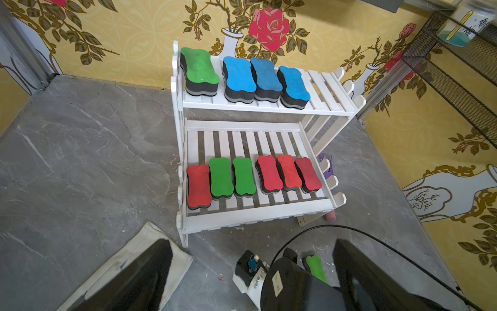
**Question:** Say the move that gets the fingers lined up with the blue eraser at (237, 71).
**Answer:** In the wrist camera view, aligning the jaws with the blue eraser at (237, 71) takes a move of 1.7 centimeters to the left and 7.2 centimeters up.

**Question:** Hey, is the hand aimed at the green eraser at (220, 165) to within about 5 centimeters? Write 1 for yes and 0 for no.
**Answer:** 0

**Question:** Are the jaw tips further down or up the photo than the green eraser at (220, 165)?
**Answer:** The jaw tips are further down in the photo.

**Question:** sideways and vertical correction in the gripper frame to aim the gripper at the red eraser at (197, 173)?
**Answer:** In the gripper's own frame, pointing the fingers straight at the red eraser at (197, 173) calls for a shift of 8.9 centimeters to the left and 7.8 centimeters down.

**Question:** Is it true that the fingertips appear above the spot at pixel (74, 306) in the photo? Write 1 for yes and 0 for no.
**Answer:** 1.

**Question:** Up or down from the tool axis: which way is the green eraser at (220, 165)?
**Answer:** In the gripper frame, pointing straight at the green eraser at (220, 165) requires the gripper to move down.

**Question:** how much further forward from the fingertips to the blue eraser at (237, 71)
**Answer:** Measured along the approach axis, the fingertips are short of the blue eraser at (237, 71) by 19.1 centimeters.

